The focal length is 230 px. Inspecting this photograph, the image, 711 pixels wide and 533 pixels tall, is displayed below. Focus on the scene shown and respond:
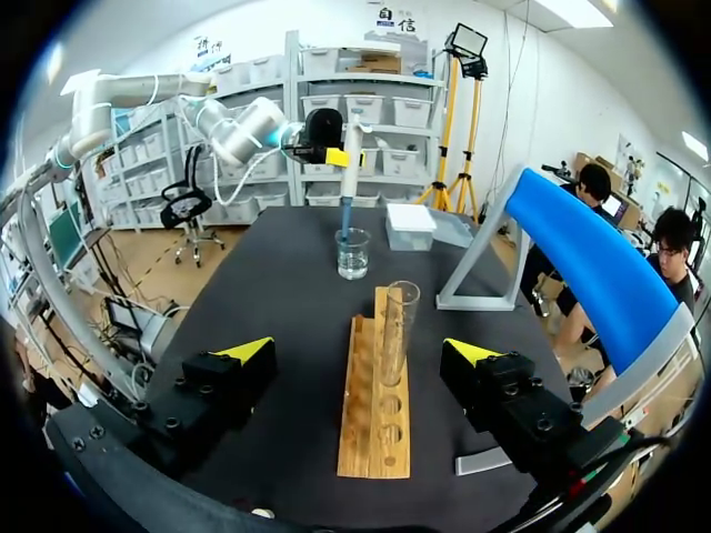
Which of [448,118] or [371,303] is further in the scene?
[448,118]

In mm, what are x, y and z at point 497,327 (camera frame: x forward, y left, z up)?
(356, -245, -121)

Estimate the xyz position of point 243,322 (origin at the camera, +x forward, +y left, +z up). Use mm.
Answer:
(360, 201, -109)

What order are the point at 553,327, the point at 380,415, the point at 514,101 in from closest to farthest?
the point at 380,415, the point at 553,327, the point at 514,101

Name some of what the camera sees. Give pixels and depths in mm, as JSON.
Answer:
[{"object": "test tube", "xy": [394, 323], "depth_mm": 149}, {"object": "rack", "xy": [372, 422], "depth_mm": 174}]

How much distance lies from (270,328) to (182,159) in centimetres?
232.7

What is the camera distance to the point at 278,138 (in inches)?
19.31

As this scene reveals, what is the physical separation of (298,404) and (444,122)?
183.6 cm

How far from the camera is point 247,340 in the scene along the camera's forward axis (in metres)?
0.332

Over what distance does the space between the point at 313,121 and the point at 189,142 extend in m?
2.091

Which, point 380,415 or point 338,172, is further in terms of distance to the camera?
point 338,172

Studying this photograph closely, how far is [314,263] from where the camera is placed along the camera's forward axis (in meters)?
0.501

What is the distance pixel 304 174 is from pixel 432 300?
5.531 feet

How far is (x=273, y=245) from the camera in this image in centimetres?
55.6

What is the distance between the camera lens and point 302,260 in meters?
0.508

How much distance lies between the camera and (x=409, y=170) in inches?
68.70

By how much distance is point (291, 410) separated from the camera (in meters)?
0.248

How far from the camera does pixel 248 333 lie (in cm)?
34.3
